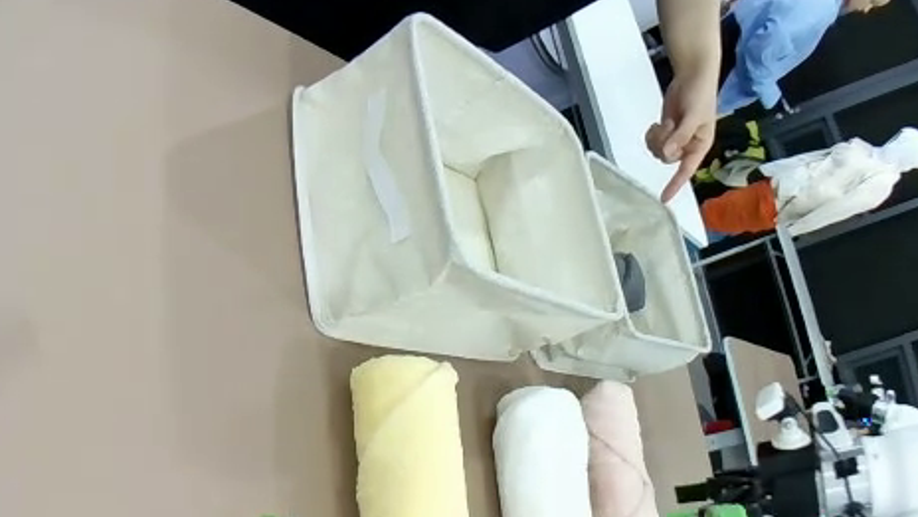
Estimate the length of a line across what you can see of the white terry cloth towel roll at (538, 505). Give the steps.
Actual size ≈ 7.5 cm
Endpoints: (504, 510), (588, 499)
Apparent size = sqrt((588 - 504)^2 + (510 - 499)^2) = 85 px
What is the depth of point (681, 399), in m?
1.174
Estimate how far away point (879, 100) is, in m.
3.756
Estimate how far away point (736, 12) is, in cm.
209.9
